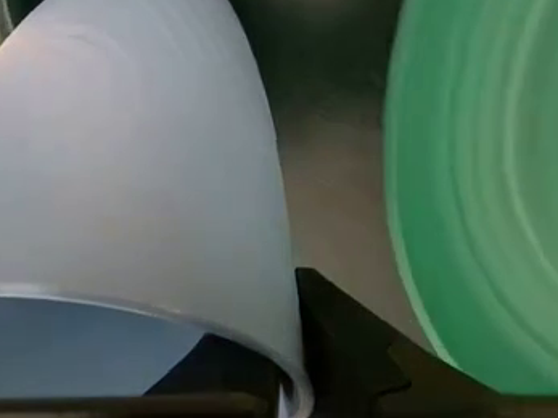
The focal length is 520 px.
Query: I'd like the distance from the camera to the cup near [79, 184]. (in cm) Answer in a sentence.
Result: The distance from the camera to the cup near [79, 184] is 7.2 centimeters.
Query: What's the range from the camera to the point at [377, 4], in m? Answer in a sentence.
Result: The estimated depth of the point at [377, 4] from the camera is 0.148 meters.
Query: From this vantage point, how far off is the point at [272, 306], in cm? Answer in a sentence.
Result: The point at [272, 306] appears at a camera distance of 7.7 centimeters.
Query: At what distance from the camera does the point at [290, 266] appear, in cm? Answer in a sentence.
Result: The depth of the point at [290, 266] is 9.3 centimeters.
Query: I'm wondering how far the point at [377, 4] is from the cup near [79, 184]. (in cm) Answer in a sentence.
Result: The distance of the cup near [79, 184] from the point at [377, 4] is about 10.9 centimeters.
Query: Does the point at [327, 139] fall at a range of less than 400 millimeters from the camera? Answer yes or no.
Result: yes
